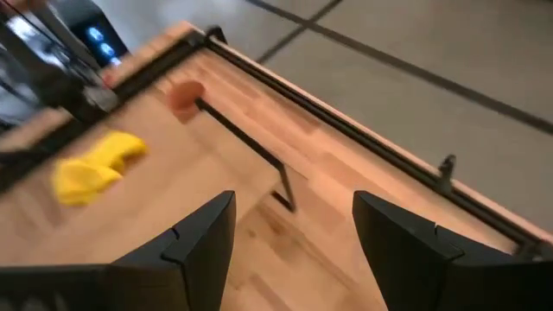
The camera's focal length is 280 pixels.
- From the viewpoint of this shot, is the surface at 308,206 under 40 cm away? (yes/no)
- no
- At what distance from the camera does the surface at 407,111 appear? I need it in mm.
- roughly 1685 mm
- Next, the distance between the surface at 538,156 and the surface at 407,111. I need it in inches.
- roughly 26 in
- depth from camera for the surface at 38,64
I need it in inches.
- roughly 24 in
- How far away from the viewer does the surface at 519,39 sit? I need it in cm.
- roughly 186 cm
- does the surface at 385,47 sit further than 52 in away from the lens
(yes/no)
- yes
